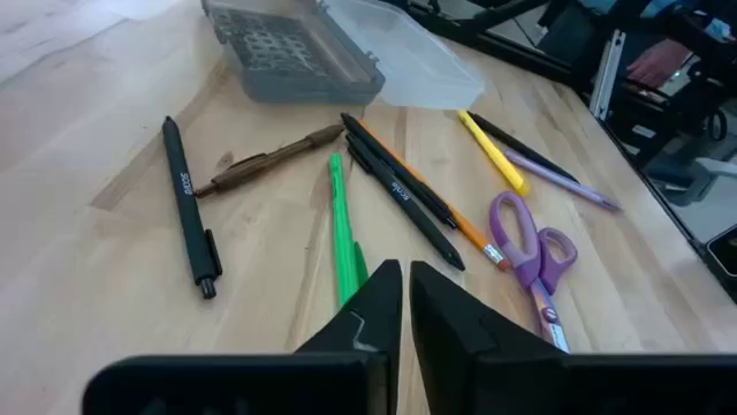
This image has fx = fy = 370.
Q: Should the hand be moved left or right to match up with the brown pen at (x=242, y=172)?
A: Left
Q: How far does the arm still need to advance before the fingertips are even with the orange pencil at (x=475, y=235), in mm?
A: 154 mm
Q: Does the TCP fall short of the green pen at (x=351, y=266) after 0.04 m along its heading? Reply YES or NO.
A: YES
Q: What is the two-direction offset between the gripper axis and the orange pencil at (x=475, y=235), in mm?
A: Right by 65 mm, down by 55 mm
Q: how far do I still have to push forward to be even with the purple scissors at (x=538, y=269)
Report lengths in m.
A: 0.138 m
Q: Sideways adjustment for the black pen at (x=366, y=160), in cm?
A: Left by 1.5 cm
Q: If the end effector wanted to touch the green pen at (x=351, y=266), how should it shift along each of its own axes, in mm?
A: Left by 22 mm, down by 48 mm, forward by 94 mm
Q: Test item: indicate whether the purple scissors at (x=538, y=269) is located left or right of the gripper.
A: Right
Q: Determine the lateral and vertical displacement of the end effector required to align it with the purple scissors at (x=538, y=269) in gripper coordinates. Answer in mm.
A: Right by 107 mm, down by 73 mm
